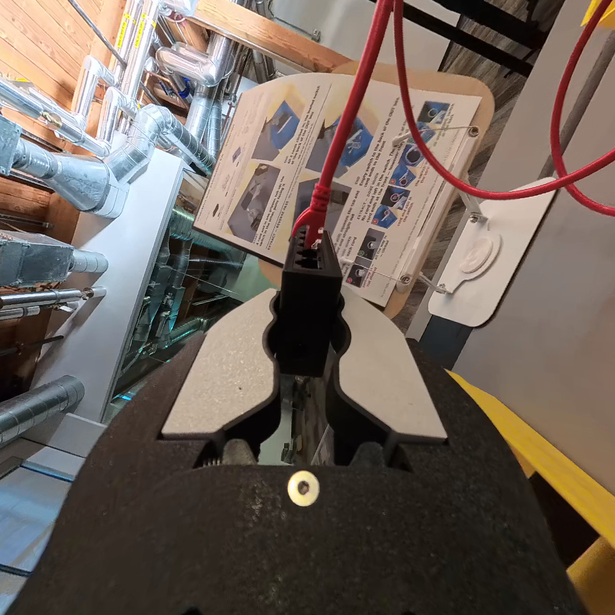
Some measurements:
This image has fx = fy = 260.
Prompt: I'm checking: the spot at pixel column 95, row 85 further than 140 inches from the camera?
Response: no

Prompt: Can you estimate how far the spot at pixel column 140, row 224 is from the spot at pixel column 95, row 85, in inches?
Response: 42.3 inches

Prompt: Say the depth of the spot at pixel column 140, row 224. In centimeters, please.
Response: 254.5 centimeters

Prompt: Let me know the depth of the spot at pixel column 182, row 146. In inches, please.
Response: 105.0 inches

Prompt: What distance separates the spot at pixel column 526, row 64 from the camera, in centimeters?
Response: 143.1 centimeters

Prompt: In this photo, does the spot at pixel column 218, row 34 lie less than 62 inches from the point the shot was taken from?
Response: no

